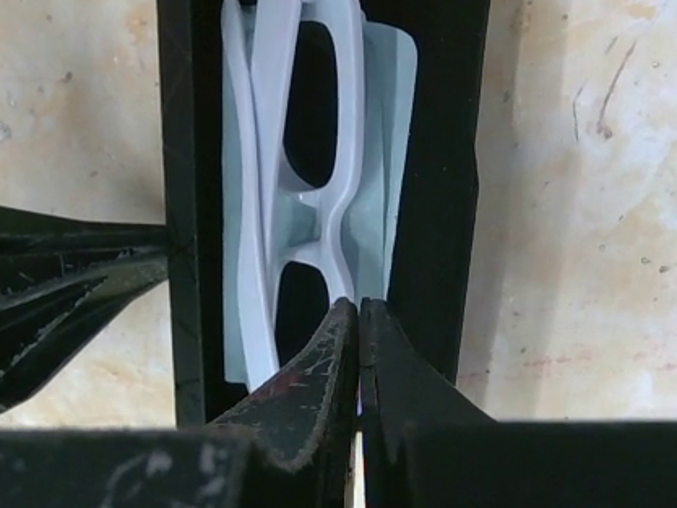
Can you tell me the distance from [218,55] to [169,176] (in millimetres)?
41

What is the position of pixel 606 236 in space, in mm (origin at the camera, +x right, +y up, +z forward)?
(80, 5, 185)

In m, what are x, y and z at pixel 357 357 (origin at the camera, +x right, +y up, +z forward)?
(0.004, -0.018, 0.111)

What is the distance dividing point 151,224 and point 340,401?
6.10 inches

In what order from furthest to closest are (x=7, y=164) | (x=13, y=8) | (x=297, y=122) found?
(x=7, y=164), (x=13, y=8), (x=297, y=122)

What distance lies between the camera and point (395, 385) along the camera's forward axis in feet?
0.30

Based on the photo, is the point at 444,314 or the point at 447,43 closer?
the point at 447,43

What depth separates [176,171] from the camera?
202 mm

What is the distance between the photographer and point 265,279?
0.20m

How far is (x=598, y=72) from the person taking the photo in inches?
6.83

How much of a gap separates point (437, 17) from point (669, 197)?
85mm

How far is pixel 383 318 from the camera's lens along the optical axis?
127 mm

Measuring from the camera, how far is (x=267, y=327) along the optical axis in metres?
0.20

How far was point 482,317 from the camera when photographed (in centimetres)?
20.8

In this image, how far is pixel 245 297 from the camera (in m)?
0.20

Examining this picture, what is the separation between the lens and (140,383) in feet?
0.91

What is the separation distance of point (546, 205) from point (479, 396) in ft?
0.23

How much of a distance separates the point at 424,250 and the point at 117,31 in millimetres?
137

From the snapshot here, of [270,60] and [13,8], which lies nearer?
[270,60]

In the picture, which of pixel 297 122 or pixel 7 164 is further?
pixel 7 164

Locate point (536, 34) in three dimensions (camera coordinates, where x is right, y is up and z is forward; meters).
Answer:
(0.057, 0.063, 0.177)

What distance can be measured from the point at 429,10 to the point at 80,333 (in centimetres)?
15.8

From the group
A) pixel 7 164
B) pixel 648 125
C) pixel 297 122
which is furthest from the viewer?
pixel 7 164
